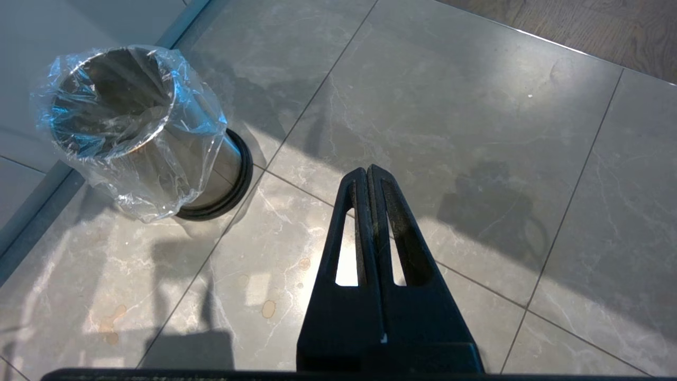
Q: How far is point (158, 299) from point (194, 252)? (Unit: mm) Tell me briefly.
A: I get 114 mm.
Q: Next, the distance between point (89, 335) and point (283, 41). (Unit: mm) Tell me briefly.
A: roughly 770 mm
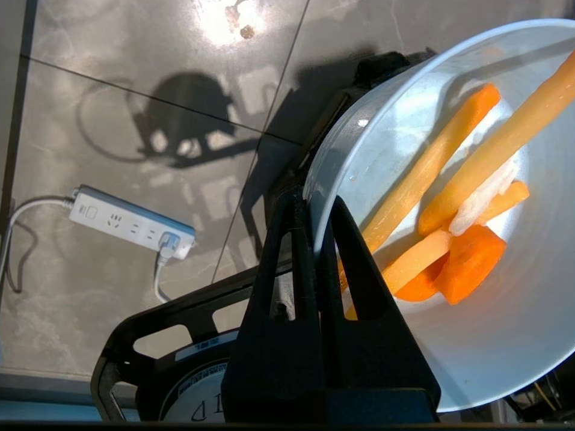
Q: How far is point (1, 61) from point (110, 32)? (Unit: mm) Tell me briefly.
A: I get 173 mm.
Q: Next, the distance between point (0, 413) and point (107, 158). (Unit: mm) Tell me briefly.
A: roughly 569 mm
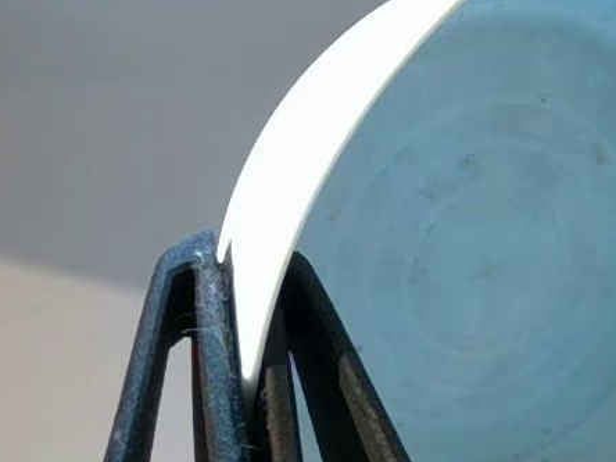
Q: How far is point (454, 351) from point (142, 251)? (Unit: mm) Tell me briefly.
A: I get 80 mm.
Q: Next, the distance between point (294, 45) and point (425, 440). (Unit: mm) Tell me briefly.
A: roughly 149 mm
